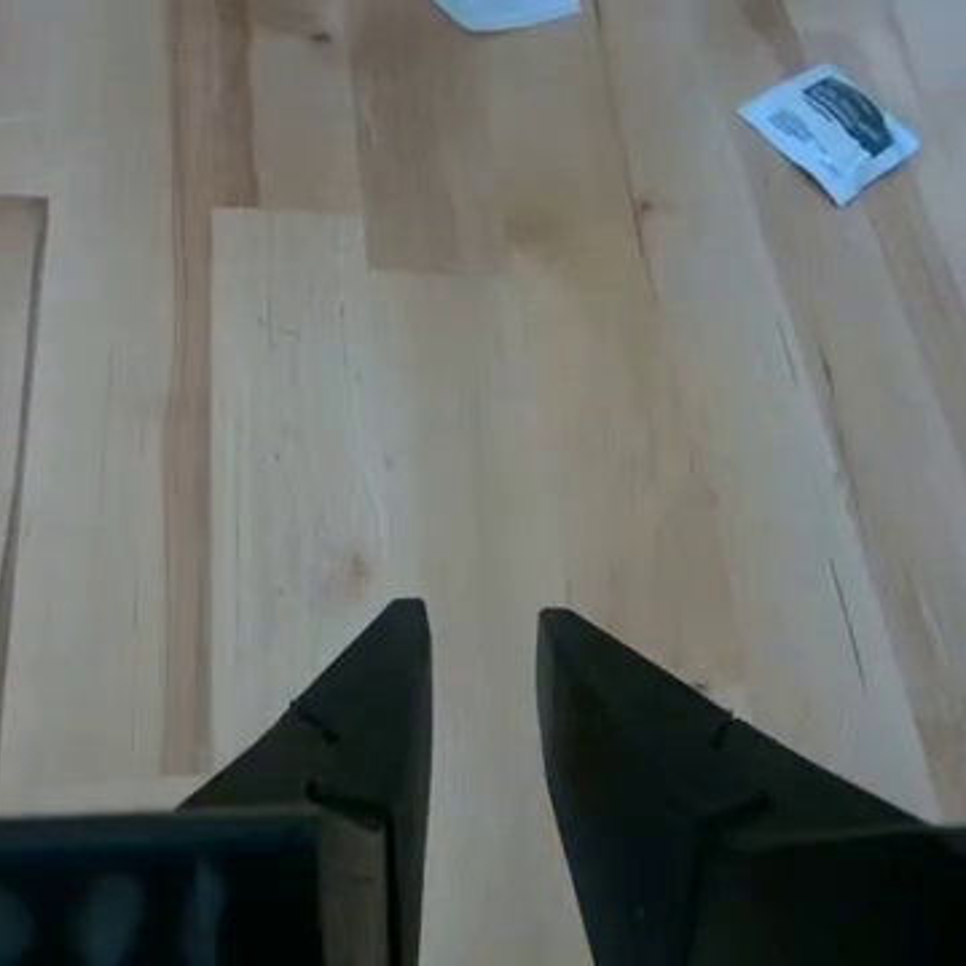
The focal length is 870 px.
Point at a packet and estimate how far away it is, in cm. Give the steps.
Location: (830, 130)
Opposite edges: (779, 83), (883, 176)
Apparent size = √((883 − 779)² + (176 − 83)²) = 140 px
Actual size ≈ 5.1 cm
Depth = focal length × actual size / apparent size = 870 × 5.1 / 140 = 31.7 cm
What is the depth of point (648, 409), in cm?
24.7
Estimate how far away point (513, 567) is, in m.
0.219
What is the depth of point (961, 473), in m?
0.260
